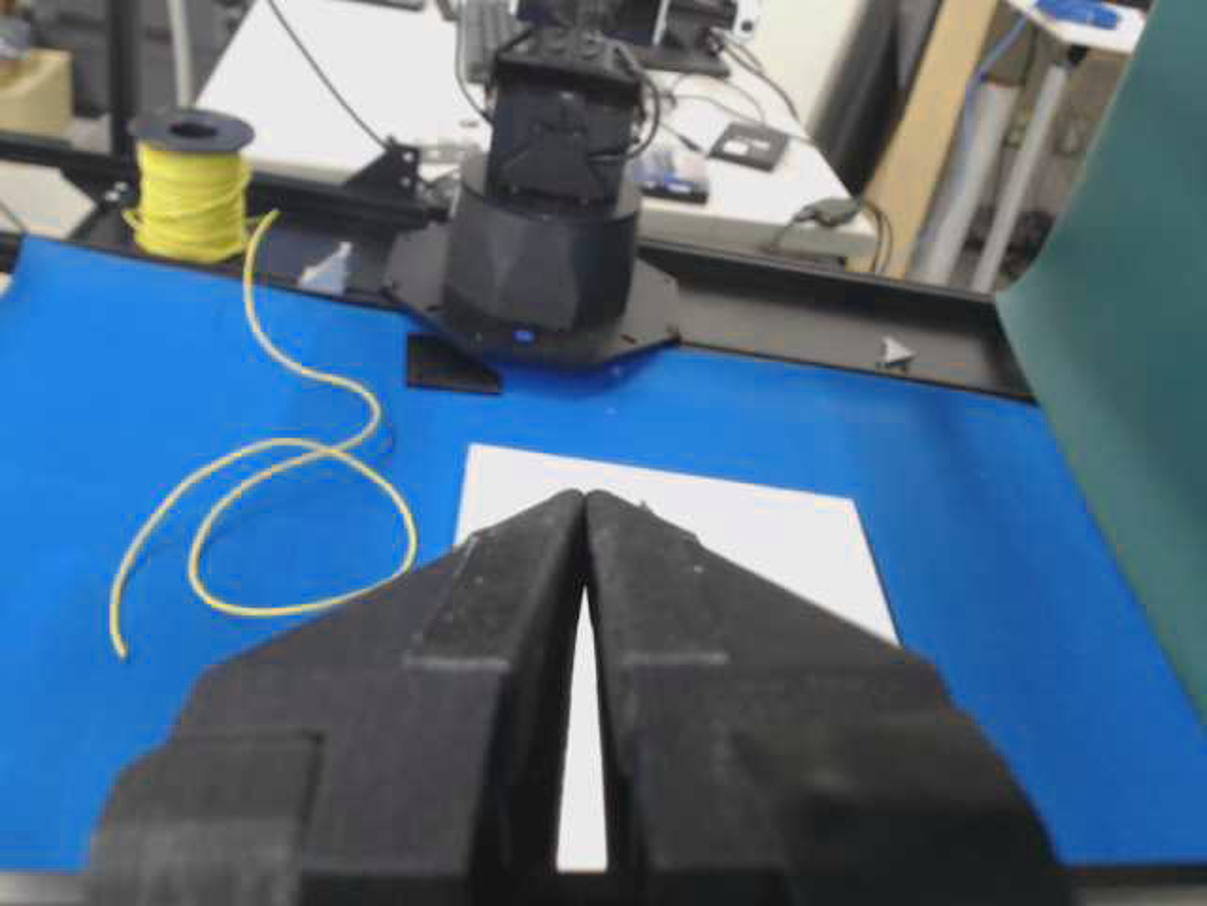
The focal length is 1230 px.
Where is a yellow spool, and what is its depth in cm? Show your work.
Location: (191, 180)
Edges: (184, 260), (195, 110)
Size in pixels = sqrt((195 - 184)**2 + (260 - 110)**2) = 150 px
Real size ~ 10.2 cm
Depth = focal length * real size / size in pixels = 1230 * 10.2 / 150 = 83.6 cm
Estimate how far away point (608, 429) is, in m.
0.72
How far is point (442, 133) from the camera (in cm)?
113.5
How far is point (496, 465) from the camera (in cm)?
66.2
